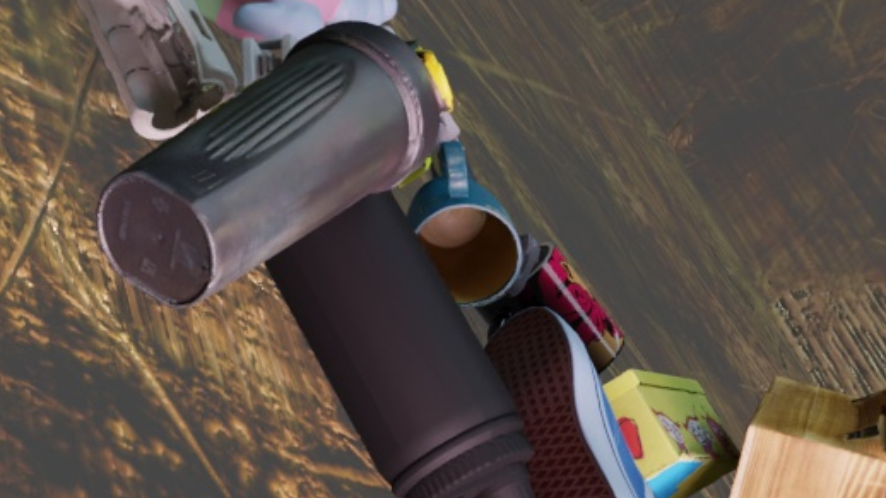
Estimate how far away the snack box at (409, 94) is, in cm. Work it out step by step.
Edge pixels: (341, 23), (398, 187)
Real size across the line of sight ≈ 14.3 cm
Size in the image = sqrt((398 - 341)^2 + (187 - 23)^2) = 174 px
Focal length ≈ 1570 px
Depth = focal length * real size / size in the image = 1570 * 14.3 / 174 = 129.0 cm
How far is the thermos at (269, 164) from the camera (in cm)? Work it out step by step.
Edge pixels: (109, 261), (433, 70)
Real size across the line of sight ≈ 19.3 cm
Size in the image = sqrt((433 - 109)^2 + (261 - 70)^2) = 376 px
Depth = focal length * real size / size in the image = 1570 * 19.3 / 376 = 80.6 cm
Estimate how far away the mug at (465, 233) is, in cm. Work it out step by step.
Edge pixels: (438, 147), (520, 287)
Real size across the line of sight ≈ 12.2 cm
Size in the image = sqrt((520 - 438)^2 + (287 - 147)^2) = 162 px
Depth = focal length * real size / size in the image = 1570 * 12.2 / 162 = 118.2 cm
